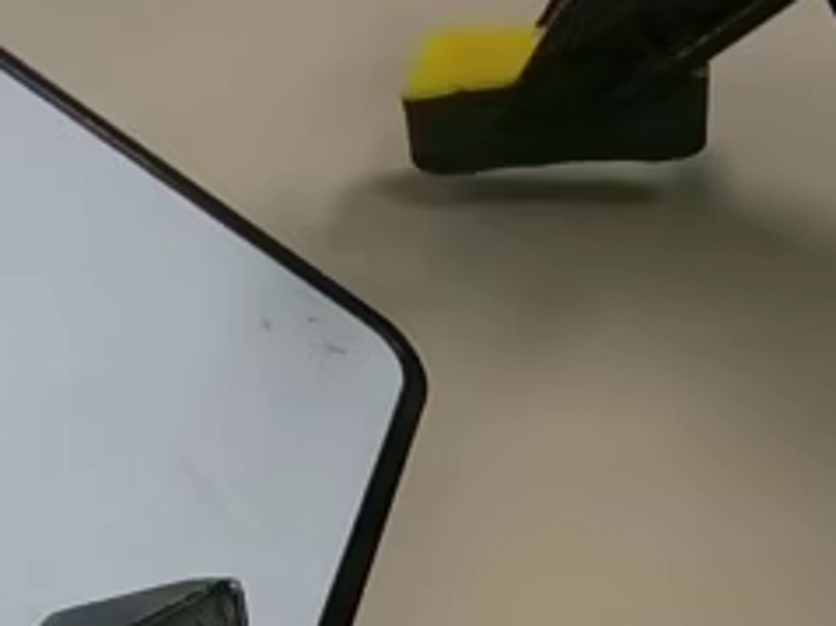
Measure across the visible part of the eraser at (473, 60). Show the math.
True size: about 2.8 cm
Endpoints: (411, 66), (530, 55)
Size in pixels = sqrt((530 - 411)^2 + (66 - 55)^2) = 120 px
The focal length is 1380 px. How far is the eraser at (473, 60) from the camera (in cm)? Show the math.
Depth = focal length * true size / size in pixels = 1380 * 2.8 / 120 = 32.2 cm
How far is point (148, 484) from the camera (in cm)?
17.4
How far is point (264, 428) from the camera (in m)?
0.198
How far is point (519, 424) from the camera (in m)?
0.245
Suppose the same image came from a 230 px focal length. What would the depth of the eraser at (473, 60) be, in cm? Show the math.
Depth = focal length * true size / size in pixels = 230 * 2.8 / 120 = 5.4 cm
